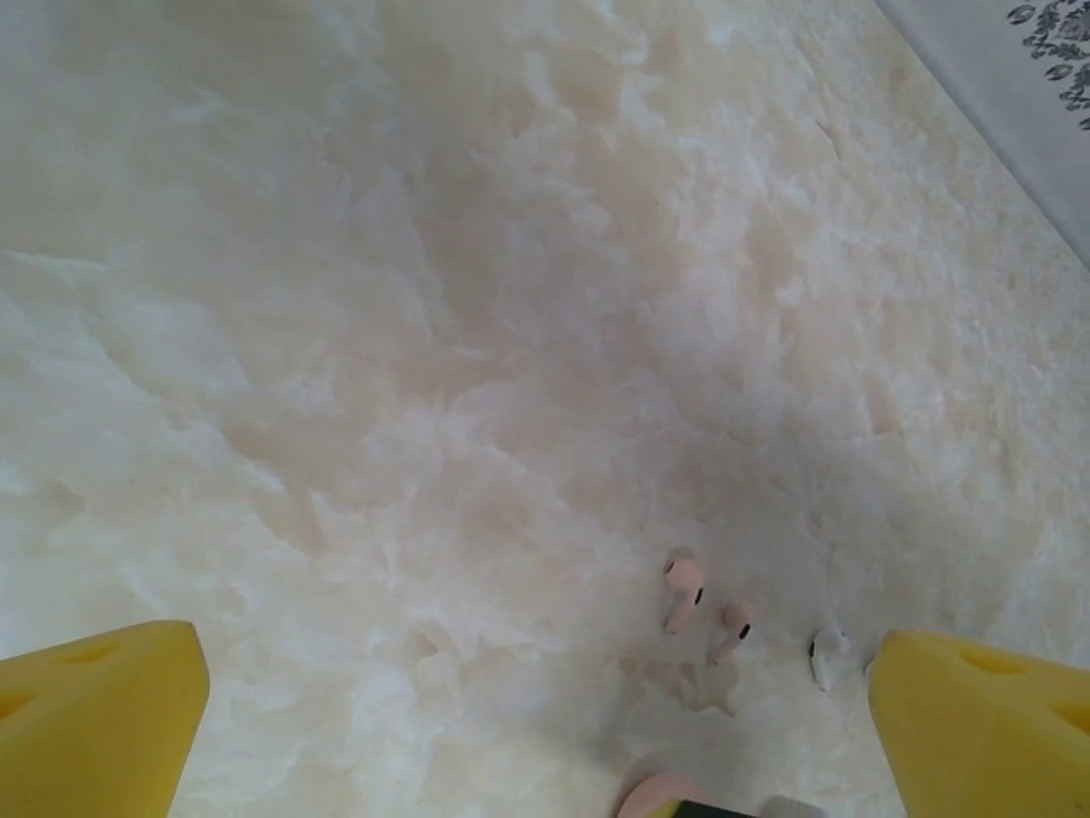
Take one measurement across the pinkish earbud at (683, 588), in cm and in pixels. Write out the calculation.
Real size ≈ 3.1 cm
Edges: (683, 558), (683, 626)
Apparent size = 626 - 558 = 68 px
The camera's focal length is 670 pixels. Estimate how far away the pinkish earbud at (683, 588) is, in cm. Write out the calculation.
Distance = focal length · real size / apparent size = 670 · 3.1 / 68 = 30.5 cm
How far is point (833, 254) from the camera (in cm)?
38.2
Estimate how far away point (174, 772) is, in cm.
9.2
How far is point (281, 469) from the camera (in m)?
0.216
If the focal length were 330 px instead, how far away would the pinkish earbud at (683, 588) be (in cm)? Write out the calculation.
Distance = focal length · real size / apparent size = 330 · 3.1 / 68 = 15.0 cm
